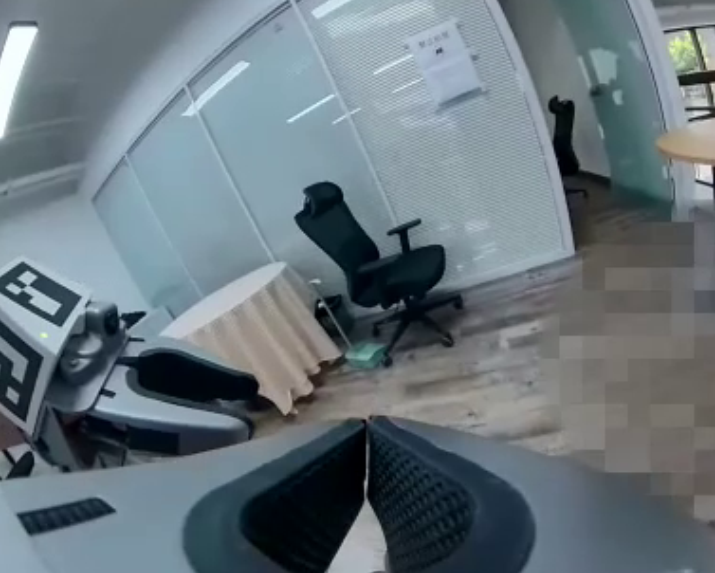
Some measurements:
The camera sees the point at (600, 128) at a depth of 74.8 in.
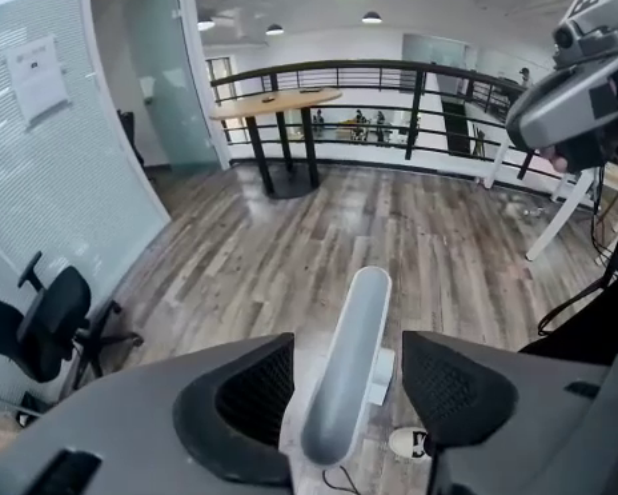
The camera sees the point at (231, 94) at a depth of 209.9 in.
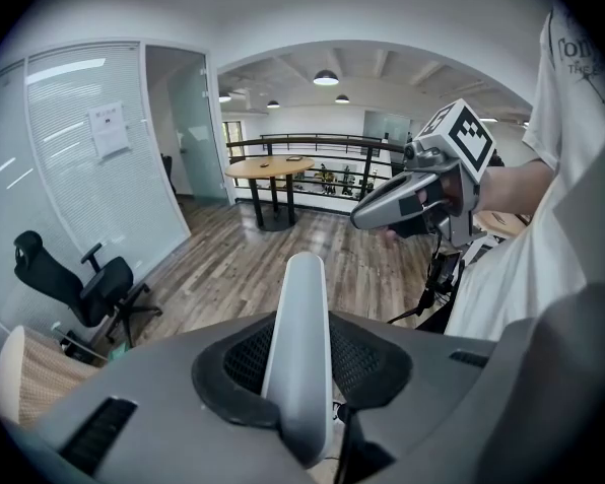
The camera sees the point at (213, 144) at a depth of 70.6 in.
